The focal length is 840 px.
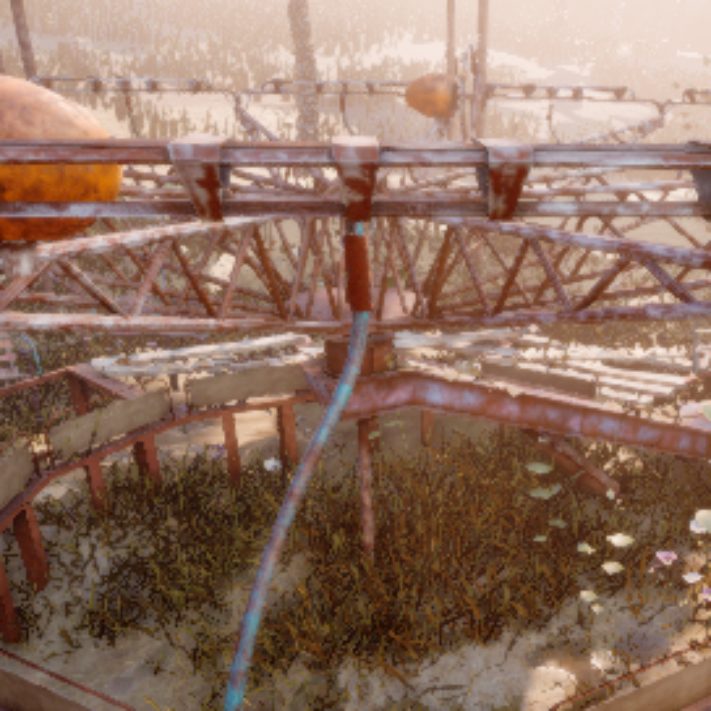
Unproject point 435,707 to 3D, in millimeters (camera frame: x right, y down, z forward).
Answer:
(597, 2706, 6023)

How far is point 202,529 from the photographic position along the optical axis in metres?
9.14

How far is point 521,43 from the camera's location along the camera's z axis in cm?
5353

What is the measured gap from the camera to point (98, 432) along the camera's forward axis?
9.09 meters

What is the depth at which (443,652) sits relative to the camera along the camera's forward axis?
640 centimetres

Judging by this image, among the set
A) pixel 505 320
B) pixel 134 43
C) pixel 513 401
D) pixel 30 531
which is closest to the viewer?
pixel 505 320

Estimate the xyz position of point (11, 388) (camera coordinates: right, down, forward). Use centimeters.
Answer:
(-416, 54, 1115)

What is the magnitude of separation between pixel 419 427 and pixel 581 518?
3.15 metres

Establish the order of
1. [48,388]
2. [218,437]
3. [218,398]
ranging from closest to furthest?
1. [218,398]
2. [218,437]
3. [48,388]

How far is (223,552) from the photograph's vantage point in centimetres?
796

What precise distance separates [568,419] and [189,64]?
3434cm

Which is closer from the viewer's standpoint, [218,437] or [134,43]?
[218,437]

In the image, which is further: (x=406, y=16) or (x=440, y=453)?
(x=406, y=16)

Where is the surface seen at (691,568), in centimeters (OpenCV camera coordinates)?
(317, 200, 734)

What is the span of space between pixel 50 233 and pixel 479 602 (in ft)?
16.1

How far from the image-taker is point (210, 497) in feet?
30.1

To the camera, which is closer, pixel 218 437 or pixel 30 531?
pixel 30 531

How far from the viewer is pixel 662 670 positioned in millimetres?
6065

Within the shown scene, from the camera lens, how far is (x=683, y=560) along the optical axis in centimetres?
740

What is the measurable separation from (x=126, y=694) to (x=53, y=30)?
40998 millimetres

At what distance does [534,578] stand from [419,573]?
1.28 metres

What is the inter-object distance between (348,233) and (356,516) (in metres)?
7.01

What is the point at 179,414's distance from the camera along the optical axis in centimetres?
1006
